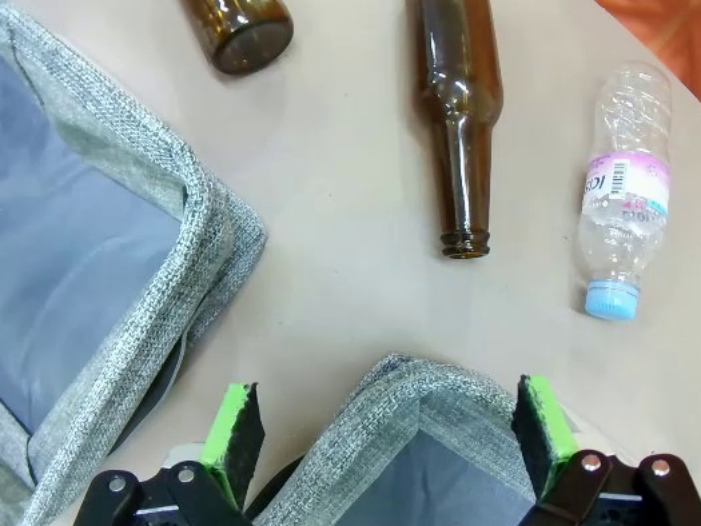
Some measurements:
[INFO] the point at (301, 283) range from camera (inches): 10
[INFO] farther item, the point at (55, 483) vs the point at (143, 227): point at (143, 227)
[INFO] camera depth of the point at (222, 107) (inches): 11
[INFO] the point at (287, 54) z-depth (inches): 11
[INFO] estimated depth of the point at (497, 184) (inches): 11
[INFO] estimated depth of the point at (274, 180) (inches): 11
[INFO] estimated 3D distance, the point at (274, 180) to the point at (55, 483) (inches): 8
